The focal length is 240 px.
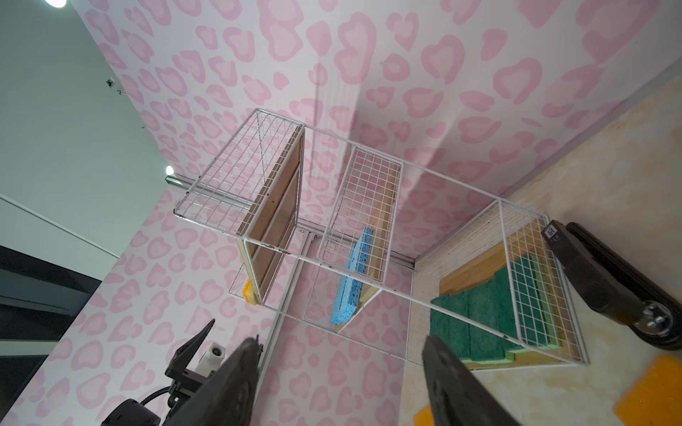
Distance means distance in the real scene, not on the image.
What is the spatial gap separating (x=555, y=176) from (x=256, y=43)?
545 millimetres

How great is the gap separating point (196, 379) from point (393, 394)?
1.942 feet

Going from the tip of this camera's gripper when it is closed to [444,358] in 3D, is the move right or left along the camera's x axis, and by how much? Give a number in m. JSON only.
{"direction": "right", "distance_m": 0.036}

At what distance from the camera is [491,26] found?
1.024ft

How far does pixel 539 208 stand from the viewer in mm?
393

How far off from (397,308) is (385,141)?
1.889ft

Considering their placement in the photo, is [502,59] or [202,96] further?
[202,96]

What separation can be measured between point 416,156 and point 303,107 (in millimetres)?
262

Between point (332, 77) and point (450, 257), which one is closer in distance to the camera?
point (332, 77)

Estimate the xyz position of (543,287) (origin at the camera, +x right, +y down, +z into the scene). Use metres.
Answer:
(0.266, 0.089, 0.311)

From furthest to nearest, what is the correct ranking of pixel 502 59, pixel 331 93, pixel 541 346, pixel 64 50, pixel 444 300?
1. pixel 64 50
2. pixel 444 300
3. pixel 331 93
4. pixel 502 59
5. pixel 541 346

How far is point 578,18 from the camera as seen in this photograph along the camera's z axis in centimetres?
28.3

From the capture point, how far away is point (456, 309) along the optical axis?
0.47 meters

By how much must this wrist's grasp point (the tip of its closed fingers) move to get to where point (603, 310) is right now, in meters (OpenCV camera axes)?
(0.241, 0.031, 0.122)

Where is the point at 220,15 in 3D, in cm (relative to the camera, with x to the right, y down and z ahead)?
(-20.3, -31.8, 40.7)

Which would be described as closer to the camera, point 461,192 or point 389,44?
point 389,44

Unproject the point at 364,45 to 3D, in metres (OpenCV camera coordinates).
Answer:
(0.041, -0.250, 0.376)

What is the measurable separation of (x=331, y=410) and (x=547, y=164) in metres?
0.77

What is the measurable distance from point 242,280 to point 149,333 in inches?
10.87

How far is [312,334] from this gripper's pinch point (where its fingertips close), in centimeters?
74.2

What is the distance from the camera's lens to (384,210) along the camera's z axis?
317mm

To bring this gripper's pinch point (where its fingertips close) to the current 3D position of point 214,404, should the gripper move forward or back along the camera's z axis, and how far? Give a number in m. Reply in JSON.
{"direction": "back", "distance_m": 0.031}

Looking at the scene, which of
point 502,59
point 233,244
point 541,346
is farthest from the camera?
point 233,244

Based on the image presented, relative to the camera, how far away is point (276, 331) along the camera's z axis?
28.23 inches

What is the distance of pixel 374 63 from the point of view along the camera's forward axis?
1.295 feet

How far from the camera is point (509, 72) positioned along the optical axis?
1.134 feet

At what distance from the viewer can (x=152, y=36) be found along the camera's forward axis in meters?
0.48
